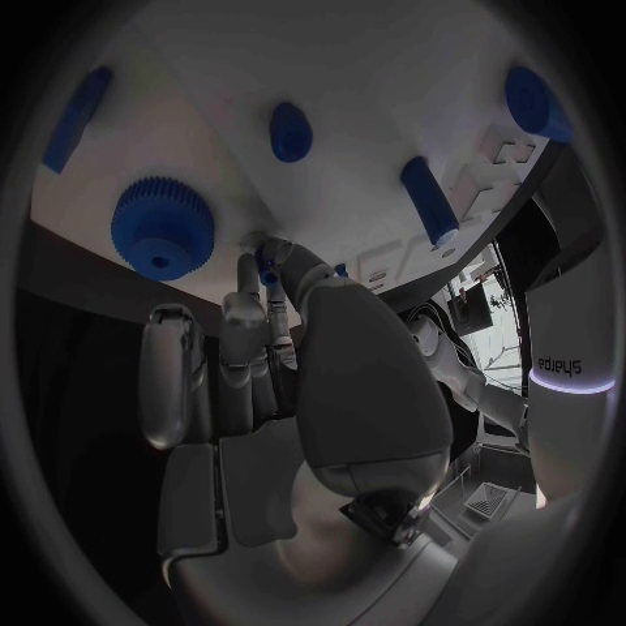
less depth (the surface at (404, 193) vs the short blue peg near (291, 133)): short blue peg near (291, 133)
less depth (the longer blue pin near (431, 202) vs the surface at (447, 360)): longer blue pin near (431, 202)
less depth (the surface at (369, 277) vs the surface at (393, 181)): surface at (393, 181)
less depth (the surface at (371, 181) vs the surface at (309, 232)): surface at (371, 181)
line length the surface at (393, 181) to the longer blue pin near (431, 202) (inches): 1.0
